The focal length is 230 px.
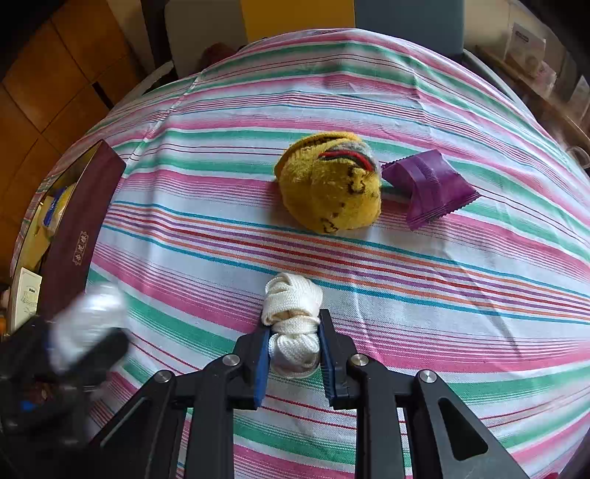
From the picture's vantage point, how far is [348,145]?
11.4 cm

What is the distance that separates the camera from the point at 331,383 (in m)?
0.072

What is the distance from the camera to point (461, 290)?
0.380ft

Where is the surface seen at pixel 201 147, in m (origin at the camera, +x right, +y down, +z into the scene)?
(-0.093, -0.112, 0.197)

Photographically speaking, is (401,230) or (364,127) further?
(364,127)

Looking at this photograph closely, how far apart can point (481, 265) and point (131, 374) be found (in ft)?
0.860

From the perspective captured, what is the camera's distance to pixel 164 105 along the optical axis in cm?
27.4

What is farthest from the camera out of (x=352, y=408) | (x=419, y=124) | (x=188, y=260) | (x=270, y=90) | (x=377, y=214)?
(x=270, y=90)

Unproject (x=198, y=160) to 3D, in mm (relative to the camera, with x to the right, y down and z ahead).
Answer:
(-91, -94, 190)

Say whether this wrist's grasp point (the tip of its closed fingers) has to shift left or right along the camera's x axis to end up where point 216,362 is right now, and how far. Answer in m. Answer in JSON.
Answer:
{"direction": "left", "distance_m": 0.030}

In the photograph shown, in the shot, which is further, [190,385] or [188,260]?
[188,260]

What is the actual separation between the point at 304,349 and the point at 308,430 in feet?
0.186

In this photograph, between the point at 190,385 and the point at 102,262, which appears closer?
the point at 190,385

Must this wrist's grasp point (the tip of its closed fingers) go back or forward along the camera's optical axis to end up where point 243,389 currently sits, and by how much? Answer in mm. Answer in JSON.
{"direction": "back", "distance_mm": 61}

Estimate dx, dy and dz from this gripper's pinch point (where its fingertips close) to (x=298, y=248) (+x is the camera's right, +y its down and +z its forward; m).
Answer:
(0.002, -0.042, 0.013)

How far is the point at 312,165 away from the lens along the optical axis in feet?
0.386

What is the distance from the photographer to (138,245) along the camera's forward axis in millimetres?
159

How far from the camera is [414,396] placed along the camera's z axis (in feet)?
0.205

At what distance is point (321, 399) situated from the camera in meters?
0.105

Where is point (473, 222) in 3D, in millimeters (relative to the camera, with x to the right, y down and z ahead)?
(137, -26, 130)

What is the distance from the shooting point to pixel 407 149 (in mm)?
163

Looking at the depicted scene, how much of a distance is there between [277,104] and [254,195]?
0.128 meters

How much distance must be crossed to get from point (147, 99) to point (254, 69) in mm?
265

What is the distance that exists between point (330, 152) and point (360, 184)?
0.028 m

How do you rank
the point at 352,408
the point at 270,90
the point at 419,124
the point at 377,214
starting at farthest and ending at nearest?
the point at 270,90, the point at 419,124, the point at 377,214, the point at 352,408

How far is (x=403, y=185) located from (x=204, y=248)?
0.464ft

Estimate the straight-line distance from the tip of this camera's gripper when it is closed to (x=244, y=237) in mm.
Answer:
64
